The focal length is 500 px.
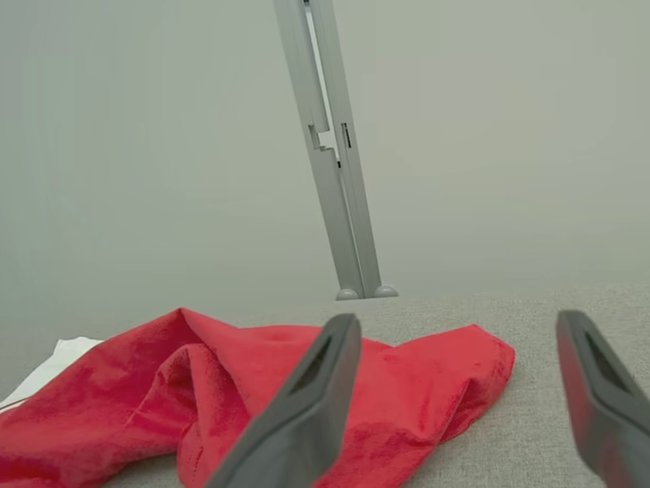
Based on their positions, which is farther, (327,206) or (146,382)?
(327,206)

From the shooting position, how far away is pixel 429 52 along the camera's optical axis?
0.679 metres

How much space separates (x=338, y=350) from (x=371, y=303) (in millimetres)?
396

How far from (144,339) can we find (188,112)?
0.555 meters

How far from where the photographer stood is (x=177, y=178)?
2.837 feet

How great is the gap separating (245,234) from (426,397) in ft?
2.047

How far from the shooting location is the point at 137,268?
0.952 m

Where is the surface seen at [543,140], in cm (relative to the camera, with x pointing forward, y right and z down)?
(66.7, 30.4, -14.8)

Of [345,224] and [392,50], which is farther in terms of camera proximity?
[345,224]

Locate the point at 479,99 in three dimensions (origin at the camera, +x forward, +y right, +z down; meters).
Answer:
(0.676, 0.212, -0.201)

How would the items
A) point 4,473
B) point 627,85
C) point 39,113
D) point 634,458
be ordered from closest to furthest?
1. point 634,458
2. point 4,473
3. point 627,85
4. point 39,113

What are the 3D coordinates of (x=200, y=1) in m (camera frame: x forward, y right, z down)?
(0.754, -0.165, -0.329)

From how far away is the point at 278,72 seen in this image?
754 millimetres

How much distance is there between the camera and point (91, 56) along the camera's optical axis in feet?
2.735

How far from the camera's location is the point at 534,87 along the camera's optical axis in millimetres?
648

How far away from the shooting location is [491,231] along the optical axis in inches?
28.89

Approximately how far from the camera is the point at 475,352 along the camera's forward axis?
0.972ft

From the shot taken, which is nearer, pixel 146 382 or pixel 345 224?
pixel 146 382

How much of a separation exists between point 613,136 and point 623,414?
2.262 ft

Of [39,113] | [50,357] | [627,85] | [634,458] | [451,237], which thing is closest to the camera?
[634,458]

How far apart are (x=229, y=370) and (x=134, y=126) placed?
671 millimetres

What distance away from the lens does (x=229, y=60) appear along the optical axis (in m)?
0.770

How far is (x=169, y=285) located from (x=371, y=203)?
1.321 ft
